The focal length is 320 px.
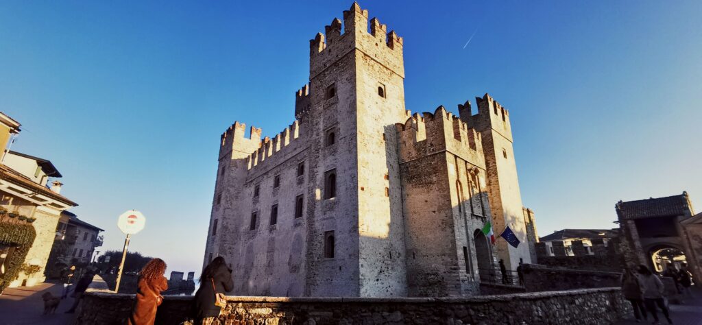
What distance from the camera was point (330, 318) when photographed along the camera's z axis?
5.64 metres

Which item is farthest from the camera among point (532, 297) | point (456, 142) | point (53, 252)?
point (53, 252)

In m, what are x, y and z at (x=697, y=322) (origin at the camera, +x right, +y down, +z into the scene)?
(8.57, 3.96, 7.82)

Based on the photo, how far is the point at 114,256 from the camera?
57438mm

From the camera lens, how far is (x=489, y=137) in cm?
1944

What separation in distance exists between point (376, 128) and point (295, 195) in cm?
622

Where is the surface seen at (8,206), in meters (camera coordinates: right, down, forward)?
(-14.50, 1.87, 13.38)

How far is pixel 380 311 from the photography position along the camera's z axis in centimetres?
571

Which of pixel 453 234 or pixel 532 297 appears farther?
pixel 453 234

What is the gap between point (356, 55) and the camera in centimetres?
1659

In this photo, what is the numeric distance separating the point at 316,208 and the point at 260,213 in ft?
25.2

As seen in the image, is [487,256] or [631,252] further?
[631,252]

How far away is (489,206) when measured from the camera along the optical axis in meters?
17.7

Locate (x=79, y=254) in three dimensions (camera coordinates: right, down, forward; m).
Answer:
(-34.92, 11.88, 40.69)

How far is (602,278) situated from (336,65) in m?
15.3

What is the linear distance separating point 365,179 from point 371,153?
146 cm

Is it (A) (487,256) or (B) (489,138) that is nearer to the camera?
(A) (487,256)

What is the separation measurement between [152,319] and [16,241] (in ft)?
49.0

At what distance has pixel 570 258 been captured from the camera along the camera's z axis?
778 inches

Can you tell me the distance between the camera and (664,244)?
23344 mm

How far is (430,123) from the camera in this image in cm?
1612

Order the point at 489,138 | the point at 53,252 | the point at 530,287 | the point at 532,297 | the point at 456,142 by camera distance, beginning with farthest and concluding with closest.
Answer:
the point at 53,252
the point at 489,138
the point at 456,142
the point at 530,287
the point at 532,297

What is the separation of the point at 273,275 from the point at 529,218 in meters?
17.2
